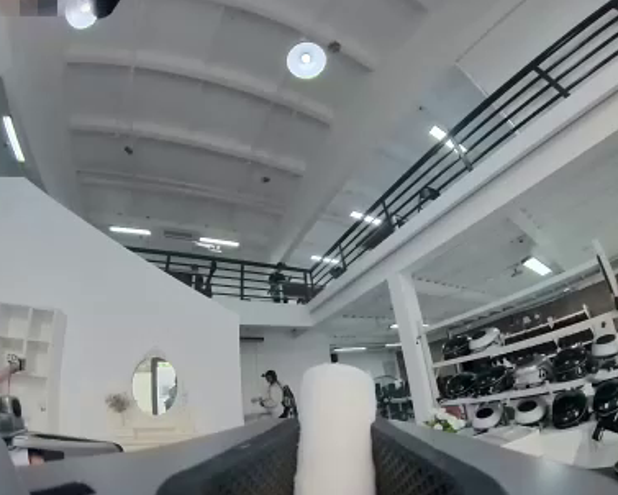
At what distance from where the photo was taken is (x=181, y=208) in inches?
279.74

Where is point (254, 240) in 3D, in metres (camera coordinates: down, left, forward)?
(-0.270, 1.820, 8.409)

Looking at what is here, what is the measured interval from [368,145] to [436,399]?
13.605 feet

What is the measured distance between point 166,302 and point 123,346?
0.655 m

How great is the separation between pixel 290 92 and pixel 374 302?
4642mm

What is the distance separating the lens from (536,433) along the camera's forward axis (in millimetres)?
408

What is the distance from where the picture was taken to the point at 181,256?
15.161 feet

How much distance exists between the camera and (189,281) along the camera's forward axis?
14.980ft

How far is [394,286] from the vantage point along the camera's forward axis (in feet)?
9.712

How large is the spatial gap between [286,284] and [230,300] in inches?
54.78

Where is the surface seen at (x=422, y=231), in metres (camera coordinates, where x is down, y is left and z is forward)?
(-0.214, -1.299, 2.706)

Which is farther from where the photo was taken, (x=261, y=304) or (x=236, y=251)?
(x=236, y=251)

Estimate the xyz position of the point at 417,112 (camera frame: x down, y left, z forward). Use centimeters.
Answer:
(-312.1, -230.7, 505.6)

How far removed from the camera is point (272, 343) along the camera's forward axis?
5.432 metres

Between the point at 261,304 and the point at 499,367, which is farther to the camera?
the point at 261,304

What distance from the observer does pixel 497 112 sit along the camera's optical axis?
2189mm

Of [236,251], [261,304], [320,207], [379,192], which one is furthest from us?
[236,251]

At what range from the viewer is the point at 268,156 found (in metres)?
6.047

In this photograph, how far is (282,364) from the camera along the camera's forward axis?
5.230m

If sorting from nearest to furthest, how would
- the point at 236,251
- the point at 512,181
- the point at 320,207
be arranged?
1. the point at 512,181
2. the point at 320,207
3. the point at 236,251

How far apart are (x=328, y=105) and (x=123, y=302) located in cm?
518.8

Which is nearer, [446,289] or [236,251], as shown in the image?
[446,289]

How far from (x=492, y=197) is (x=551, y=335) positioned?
133.2cm
